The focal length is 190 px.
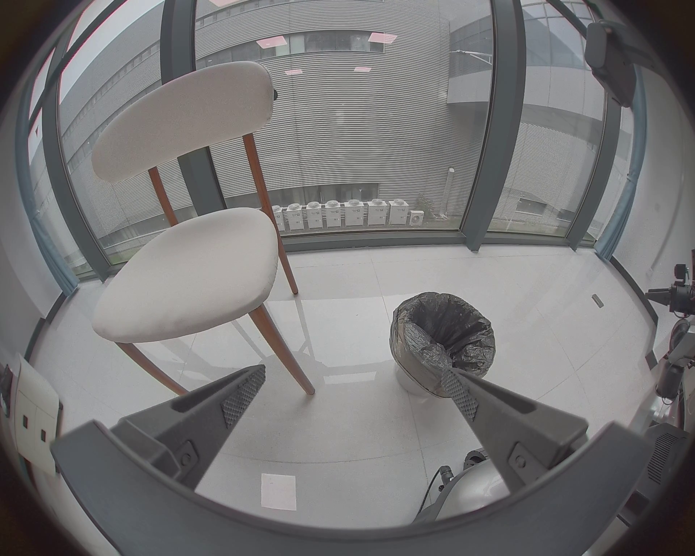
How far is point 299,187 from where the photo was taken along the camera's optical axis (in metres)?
0.810

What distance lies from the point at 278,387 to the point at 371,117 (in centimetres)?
105.5

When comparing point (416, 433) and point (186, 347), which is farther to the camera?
point (186, 347)

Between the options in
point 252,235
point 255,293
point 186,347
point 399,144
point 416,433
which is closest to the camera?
point 255,293

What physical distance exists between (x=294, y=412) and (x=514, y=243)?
1638mm

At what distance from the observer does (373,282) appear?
0.813 meters

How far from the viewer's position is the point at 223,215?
0.364 metres

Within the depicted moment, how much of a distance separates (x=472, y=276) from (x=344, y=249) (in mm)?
671

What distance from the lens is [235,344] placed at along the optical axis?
0.586 meters

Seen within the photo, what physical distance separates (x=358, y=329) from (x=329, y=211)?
584 millimetres

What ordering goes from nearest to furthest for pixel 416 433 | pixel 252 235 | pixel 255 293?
1. pixel 255 293
2. pixel 252 235
3. pixel 416 433

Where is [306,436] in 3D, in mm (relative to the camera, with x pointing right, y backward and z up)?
(-110, -404, -423)

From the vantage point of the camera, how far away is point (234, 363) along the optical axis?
1.765ft

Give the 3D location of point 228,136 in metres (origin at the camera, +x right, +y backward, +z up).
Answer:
(-0.278, -0.324, 0.328)

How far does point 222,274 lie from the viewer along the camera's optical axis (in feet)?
0.748

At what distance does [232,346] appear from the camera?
57.9 cm

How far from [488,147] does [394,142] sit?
502 millimetres

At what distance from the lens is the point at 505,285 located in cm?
79.0

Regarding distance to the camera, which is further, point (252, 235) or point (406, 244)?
point (406, 244)

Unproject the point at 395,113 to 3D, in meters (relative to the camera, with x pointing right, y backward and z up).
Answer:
(0.201, -0.626, 0.698)

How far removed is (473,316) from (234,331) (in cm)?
77.5

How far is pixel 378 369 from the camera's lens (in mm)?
549

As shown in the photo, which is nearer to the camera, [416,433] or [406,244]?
[416,433]
